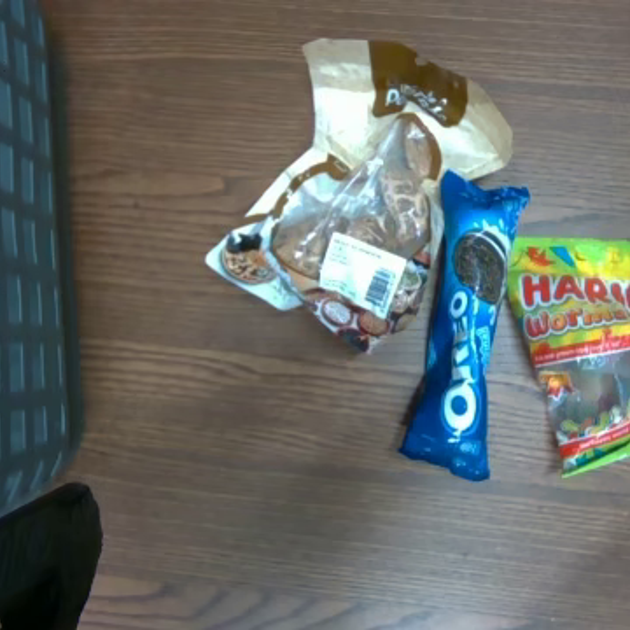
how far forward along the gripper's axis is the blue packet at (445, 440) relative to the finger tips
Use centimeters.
21 cm

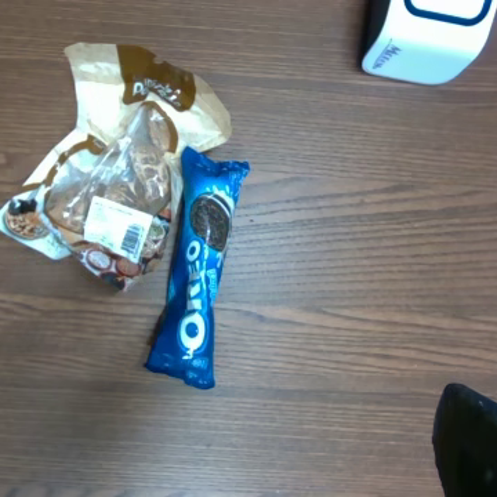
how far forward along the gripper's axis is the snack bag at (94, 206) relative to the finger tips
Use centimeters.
26 cm

